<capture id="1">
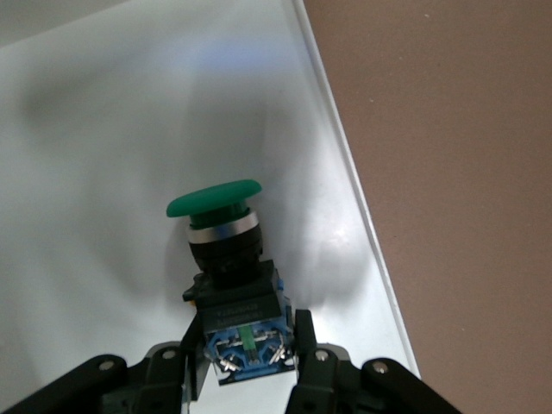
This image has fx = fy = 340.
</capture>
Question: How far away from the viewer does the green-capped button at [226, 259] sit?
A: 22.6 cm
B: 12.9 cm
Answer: B

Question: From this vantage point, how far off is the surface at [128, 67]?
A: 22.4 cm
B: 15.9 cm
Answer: B

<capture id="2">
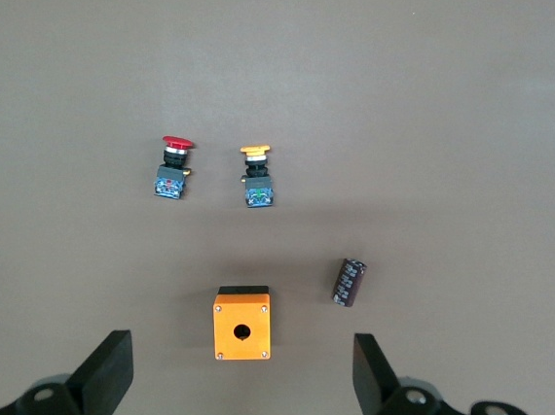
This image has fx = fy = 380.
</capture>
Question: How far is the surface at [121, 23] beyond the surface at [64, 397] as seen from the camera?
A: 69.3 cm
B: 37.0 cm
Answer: B

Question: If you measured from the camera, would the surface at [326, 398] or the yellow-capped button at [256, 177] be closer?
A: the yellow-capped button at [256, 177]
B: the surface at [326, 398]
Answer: A

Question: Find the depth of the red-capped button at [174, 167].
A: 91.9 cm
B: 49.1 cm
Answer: B

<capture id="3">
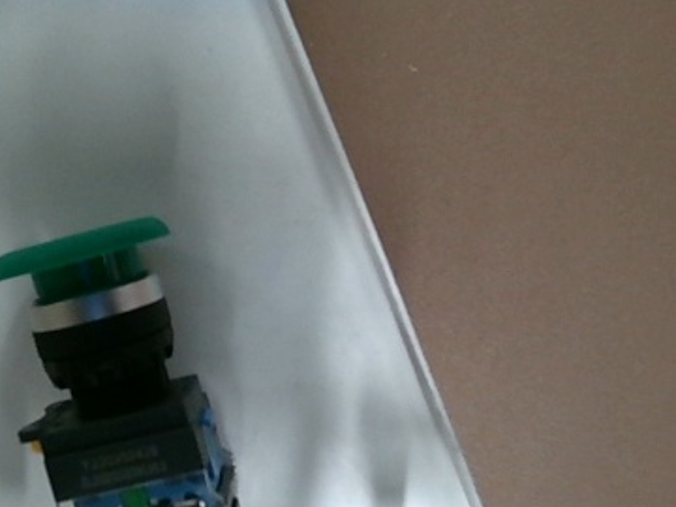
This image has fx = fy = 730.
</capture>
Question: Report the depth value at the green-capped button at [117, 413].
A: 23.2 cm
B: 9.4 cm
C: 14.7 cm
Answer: C

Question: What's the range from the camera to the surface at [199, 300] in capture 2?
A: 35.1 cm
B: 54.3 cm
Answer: B

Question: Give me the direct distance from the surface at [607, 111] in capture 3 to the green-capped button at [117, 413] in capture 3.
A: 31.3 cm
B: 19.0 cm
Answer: B

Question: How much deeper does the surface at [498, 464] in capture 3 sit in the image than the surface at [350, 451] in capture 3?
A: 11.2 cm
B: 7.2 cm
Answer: B

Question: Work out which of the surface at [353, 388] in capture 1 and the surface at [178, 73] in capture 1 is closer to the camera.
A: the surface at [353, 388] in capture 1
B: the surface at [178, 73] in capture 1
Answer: A

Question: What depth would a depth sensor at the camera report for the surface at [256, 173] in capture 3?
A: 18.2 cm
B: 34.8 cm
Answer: A

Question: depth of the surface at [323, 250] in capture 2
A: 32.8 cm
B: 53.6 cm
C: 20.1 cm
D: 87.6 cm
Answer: B

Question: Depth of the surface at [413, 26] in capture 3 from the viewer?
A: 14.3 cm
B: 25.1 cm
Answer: B

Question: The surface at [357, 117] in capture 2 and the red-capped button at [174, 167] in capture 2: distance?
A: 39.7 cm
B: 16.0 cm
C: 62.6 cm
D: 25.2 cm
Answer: D

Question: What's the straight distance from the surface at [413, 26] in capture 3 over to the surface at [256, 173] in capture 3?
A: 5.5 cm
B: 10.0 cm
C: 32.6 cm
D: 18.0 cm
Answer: B

